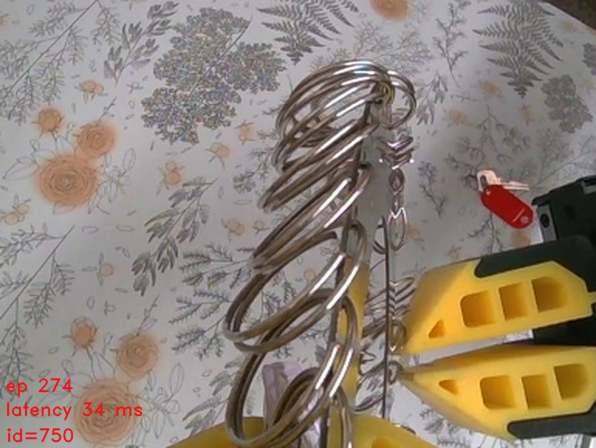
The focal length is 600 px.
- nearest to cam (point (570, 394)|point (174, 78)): point (570, 394)
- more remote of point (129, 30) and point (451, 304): point (129, 30)
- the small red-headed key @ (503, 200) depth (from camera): 52.2cm
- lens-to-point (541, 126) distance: 58.8cm
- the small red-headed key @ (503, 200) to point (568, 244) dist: 33.5cm
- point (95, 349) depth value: 40.0cm
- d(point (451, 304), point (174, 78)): 38.2cm
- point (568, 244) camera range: 20.0cm
